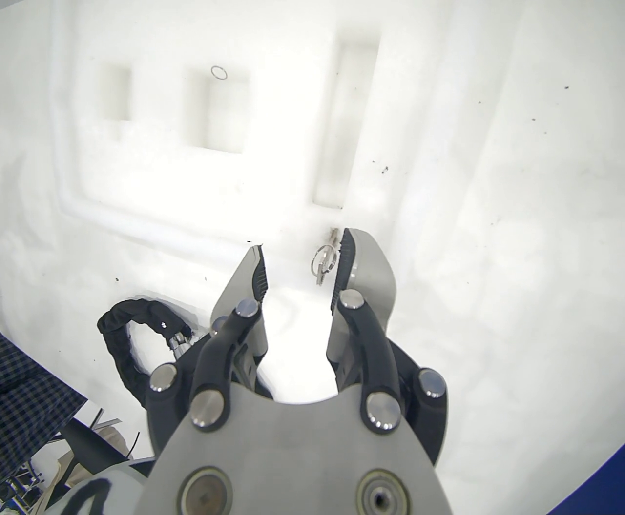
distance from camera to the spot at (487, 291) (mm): 161
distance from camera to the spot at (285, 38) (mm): 128
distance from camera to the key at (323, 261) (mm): 146
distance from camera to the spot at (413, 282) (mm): 176
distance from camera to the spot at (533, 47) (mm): 117
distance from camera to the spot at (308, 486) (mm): 45
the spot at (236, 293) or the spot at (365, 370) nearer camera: spot at (365, 370)
